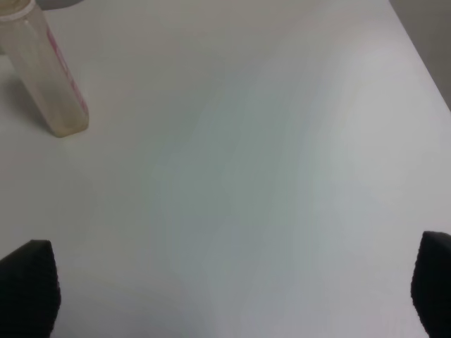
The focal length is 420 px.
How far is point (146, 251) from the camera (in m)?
0.358
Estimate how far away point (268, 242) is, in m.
0.359
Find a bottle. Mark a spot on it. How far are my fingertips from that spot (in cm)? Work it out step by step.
Where the fingertips would meet: pixel (240, 280), depth: about 12.0 cm
Bottle: pixel (27, 40), depth: about 34.7 cm
Forward = object depth - fingertip depth = 34.7 - 12.0 = 22.7 cm
Right of the fingertips: about -16.4 cm
Down from the fingertips: about -13.7 cm
Straight-line distance = sqrt(forward^2 + right^2 + down^2) = sqrt(22.7^2 + (-16.4)^2 + (-13.7)^2) = 31.2 cm
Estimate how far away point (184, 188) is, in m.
0.396
